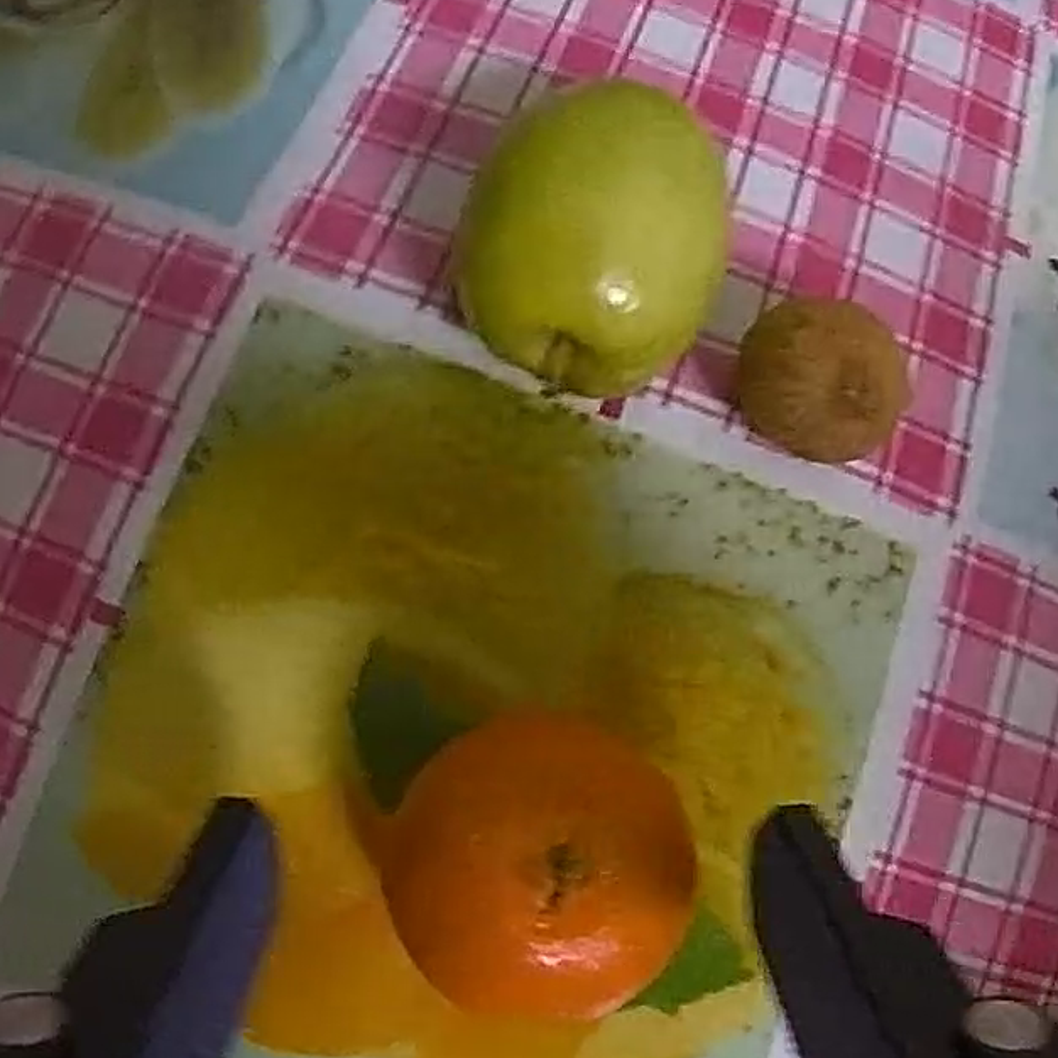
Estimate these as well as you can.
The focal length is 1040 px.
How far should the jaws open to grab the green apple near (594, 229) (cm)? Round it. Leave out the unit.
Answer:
4
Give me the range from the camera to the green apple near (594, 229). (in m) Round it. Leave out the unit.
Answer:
0.13
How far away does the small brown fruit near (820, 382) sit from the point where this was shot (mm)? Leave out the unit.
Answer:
140
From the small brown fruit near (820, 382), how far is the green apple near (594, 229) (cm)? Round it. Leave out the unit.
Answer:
4
